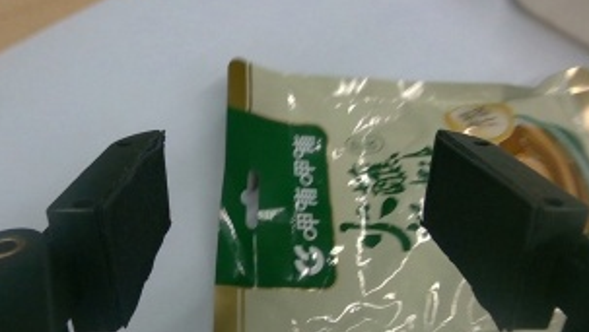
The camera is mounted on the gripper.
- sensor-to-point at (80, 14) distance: 22 centimetres
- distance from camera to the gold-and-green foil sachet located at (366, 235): 18 centimetres
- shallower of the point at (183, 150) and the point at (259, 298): The point at (259, 298)
